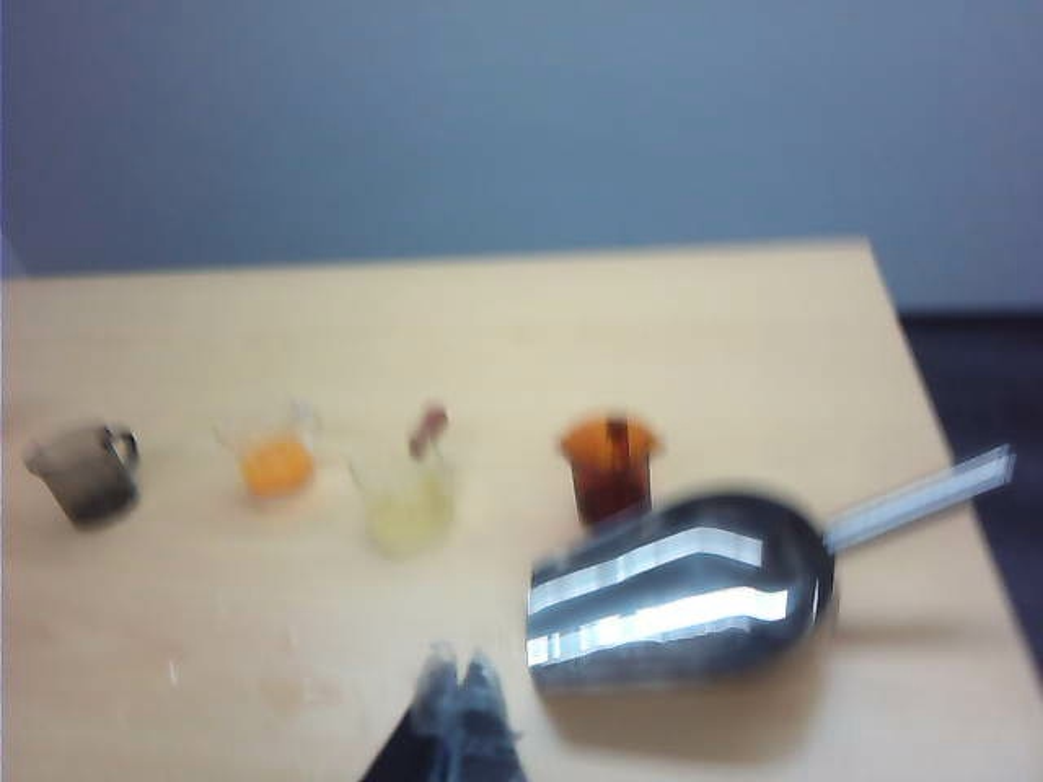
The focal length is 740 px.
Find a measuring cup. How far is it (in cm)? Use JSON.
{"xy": [90, 473], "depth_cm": 56.5}
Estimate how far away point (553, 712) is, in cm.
39.1
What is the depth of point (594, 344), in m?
0.710
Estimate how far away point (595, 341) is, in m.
0.716
